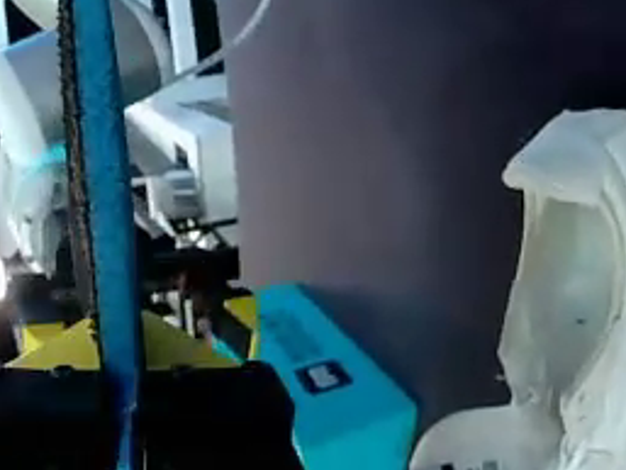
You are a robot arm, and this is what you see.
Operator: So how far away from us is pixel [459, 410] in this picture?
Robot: It's about 48.4 centimetres away.
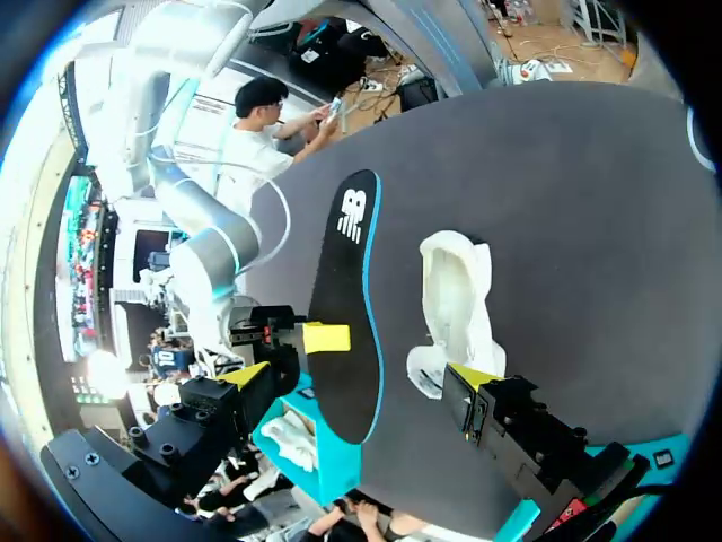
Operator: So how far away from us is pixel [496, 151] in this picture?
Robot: It's about 31.7 centimetres away.
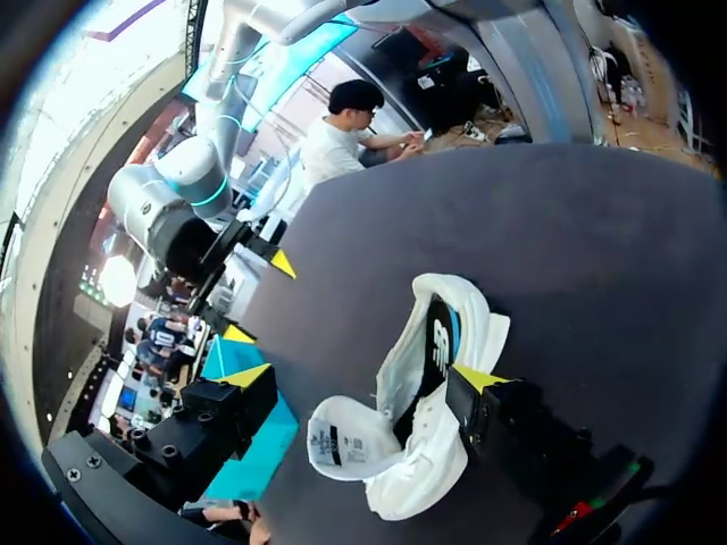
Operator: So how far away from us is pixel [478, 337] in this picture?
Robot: It's about 19.4 centimetres away.
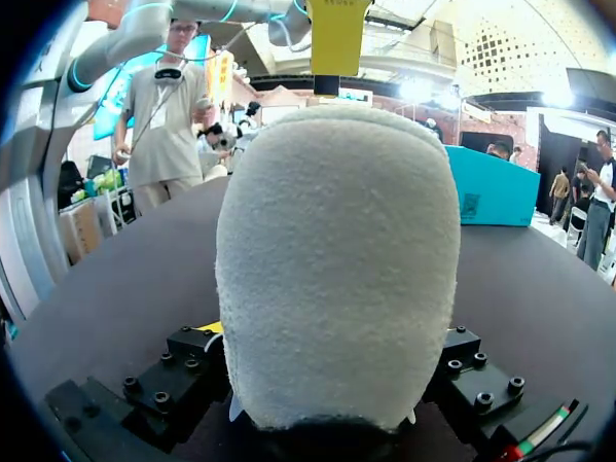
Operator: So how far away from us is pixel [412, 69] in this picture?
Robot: It's about 437.1 centimetres away.
